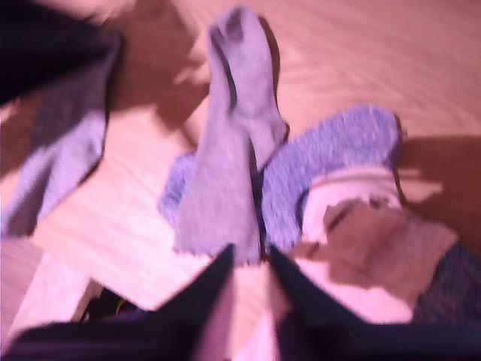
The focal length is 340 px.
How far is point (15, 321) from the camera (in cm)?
119.1
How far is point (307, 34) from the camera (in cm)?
32.9
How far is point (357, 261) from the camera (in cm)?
25.3
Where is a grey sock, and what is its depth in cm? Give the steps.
Location: (244, 125)
Endpoints: (205, 128), (281, 142)
Span in the image = √((281 - 205)² + (142 - 128)²) = 77 px
Physical span ≈ 7.1 cm
Distance from the camera = focal length × physical span / span in the image = 340 × 7.1 / 77 = 31.4 cm
